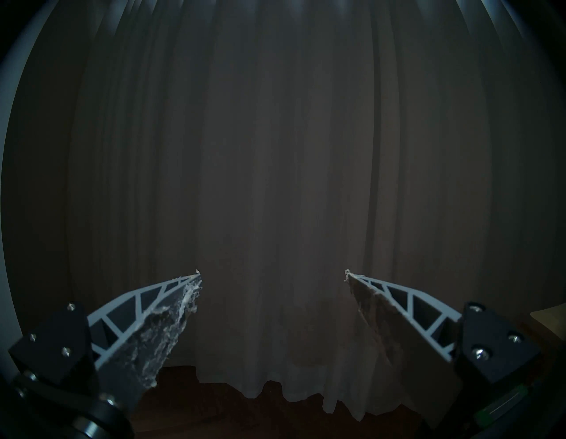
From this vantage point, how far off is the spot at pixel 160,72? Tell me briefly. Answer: 94.0 cm from the camera.
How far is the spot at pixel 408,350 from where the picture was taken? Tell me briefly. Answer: Roughly 6.5 cm.
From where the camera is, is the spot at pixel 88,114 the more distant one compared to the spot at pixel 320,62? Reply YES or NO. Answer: YES
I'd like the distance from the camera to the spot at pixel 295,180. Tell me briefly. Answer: Close to 85.2 cm.
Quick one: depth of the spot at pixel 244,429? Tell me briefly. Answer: Looks like 73.2 cm.
